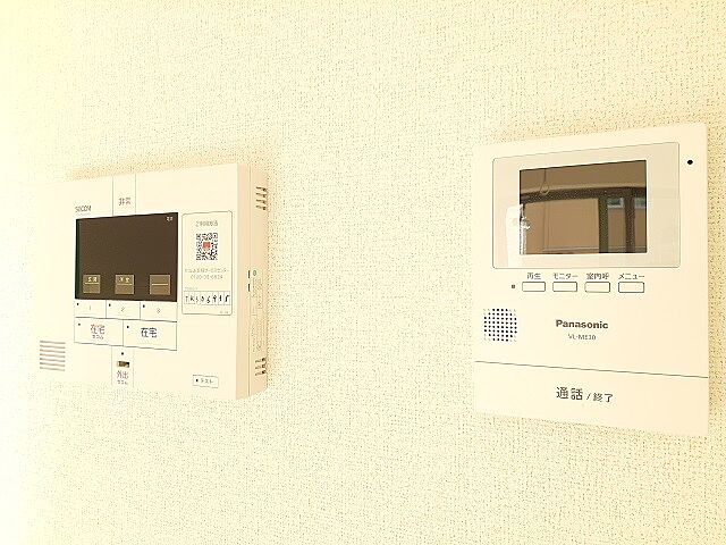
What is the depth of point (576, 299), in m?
0.336
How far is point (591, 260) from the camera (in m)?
0.336
